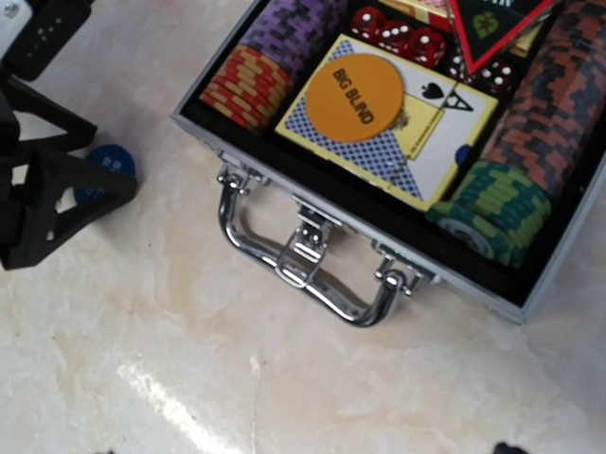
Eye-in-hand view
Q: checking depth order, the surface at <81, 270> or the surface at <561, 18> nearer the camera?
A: surface at <561, 18>
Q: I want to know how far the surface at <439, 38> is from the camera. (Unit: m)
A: 0.23
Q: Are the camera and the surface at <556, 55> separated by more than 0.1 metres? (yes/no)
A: yes
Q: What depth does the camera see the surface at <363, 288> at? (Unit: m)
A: 0.23
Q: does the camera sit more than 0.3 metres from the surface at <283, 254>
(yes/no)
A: no
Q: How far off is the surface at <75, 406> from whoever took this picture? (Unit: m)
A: 0.27
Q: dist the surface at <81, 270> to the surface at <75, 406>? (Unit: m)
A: 0.08
